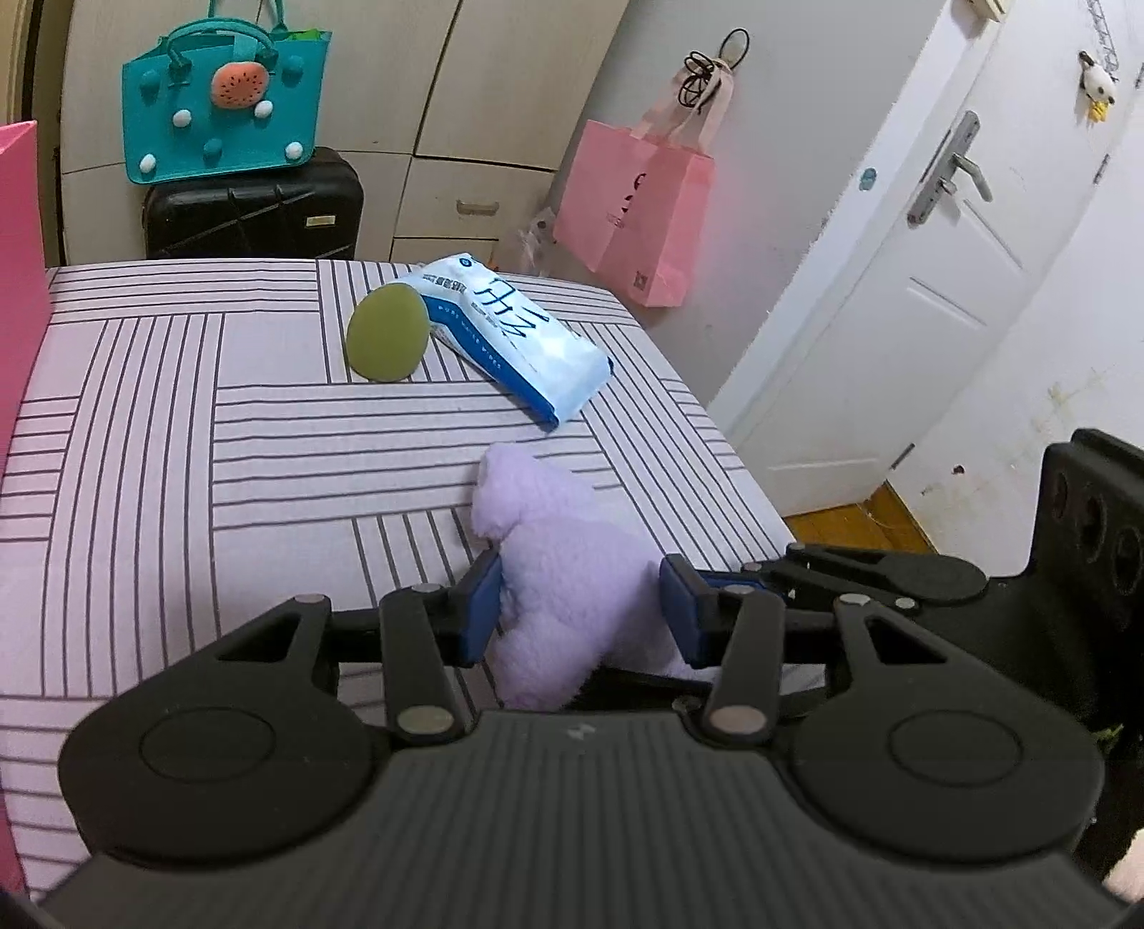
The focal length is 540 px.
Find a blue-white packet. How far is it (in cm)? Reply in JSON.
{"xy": [478, 314], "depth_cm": 26.0}
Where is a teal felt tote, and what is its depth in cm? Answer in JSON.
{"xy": [224, 98], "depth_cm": 46.5}
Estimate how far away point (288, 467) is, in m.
0.191
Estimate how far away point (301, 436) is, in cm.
20.4
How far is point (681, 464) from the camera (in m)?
0.288
